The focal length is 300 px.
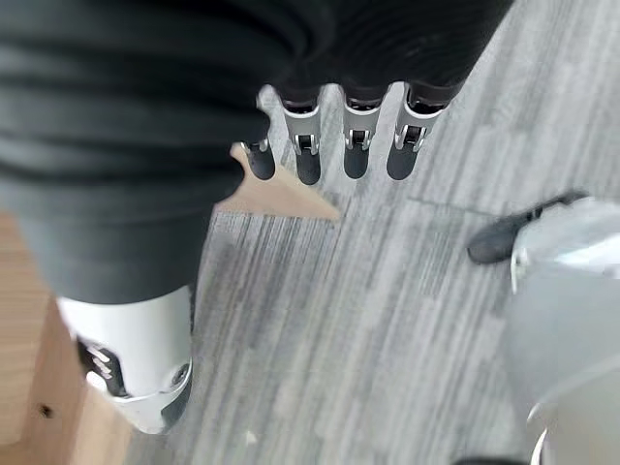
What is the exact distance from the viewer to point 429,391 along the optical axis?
55.6cm

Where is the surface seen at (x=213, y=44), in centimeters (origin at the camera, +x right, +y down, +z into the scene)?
(-1.2, -3.1, 4.7)

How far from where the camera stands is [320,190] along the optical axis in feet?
2.204

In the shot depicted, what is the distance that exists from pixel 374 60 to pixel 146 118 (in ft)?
0.180

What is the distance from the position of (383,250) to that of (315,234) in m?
0.145

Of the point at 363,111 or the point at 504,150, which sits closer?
the point at 363,111

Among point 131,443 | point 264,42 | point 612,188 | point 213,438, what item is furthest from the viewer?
point 131,443

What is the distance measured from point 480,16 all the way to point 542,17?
0.710 metres

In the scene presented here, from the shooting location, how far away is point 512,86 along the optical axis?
54.1 cm

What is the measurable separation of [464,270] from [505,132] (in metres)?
0.255

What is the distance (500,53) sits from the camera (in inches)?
21.75

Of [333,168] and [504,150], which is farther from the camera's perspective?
[333,168]

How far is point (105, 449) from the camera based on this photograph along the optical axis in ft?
2.495

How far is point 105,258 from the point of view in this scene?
57mm

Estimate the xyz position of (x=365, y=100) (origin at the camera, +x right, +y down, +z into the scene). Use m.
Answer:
(0.026, -0.053, 0.112)

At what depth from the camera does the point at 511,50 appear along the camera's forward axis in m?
0.546

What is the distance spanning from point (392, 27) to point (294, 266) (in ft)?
2.012

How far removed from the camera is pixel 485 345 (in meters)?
0.530

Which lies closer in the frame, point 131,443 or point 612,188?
point 612,188

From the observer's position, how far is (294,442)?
25.19 inches

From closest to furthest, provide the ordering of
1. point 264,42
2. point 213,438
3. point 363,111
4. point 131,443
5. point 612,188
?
point 264,42, point 363,111, point 612,188, point 213,438, point 131,443

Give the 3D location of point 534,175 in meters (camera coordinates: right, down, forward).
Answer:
(0.411, -0.121, 0.526)

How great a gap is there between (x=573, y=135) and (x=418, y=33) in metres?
0.643
